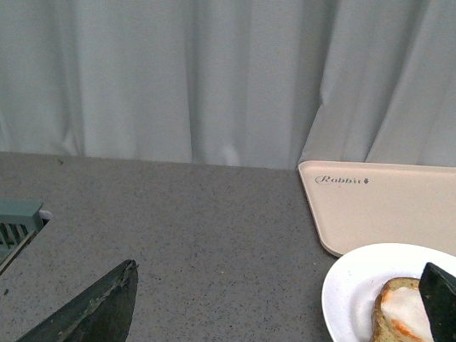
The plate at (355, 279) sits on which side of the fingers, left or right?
right

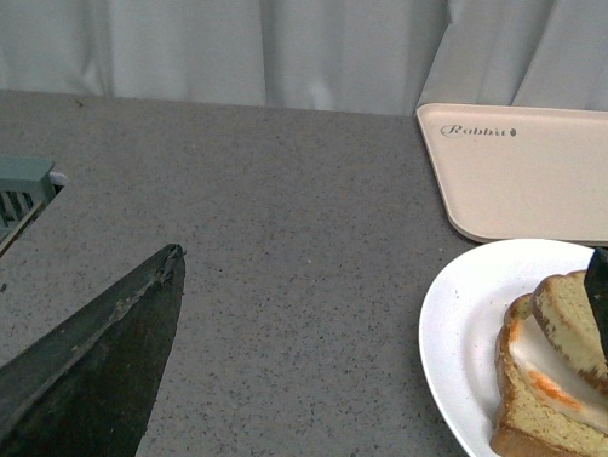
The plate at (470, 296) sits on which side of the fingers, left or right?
right

